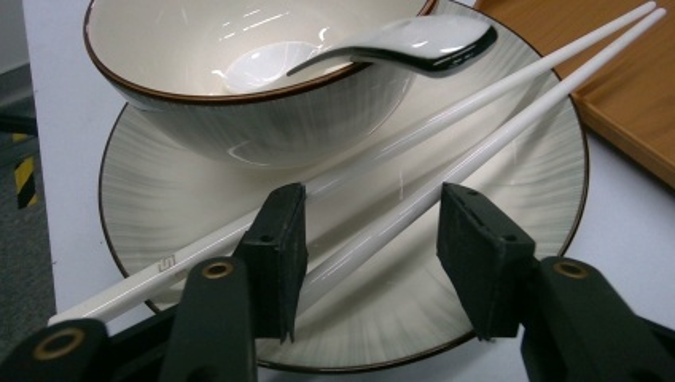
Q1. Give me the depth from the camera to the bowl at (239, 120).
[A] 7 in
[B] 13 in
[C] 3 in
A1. [C] 3 in

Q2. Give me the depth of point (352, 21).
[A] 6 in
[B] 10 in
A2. [A] 6 in

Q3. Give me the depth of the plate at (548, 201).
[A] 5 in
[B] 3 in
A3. [A] 5 in

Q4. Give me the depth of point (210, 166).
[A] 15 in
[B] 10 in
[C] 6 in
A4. [C] 6 in

